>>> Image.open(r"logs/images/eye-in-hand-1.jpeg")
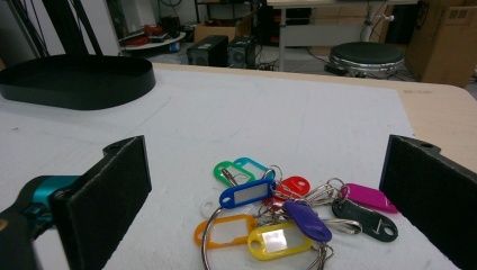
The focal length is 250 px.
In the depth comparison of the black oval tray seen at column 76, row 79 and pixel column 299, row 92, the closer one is pixel column 299, row 92.
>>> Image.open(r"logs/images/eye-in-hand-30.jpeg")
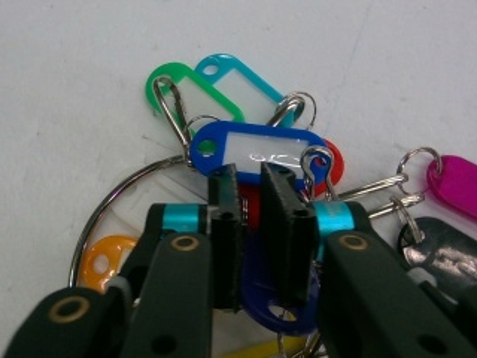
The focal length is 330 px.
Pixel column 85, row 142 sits 12.4 cm from the camera.
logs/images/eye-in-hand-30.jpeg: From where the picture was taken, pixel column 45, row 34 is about 13.9 cm away.
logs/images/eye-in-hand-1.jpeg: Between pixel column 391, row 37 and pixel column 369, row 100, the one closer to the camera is pixel column 369, row 100.
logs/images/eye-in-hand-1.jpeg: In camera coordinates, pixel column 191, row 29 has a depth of 301.5 cm.
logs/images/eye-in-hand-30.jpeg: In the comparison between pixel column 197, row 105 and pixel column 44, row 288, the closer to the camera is pixel column 44, row 288.
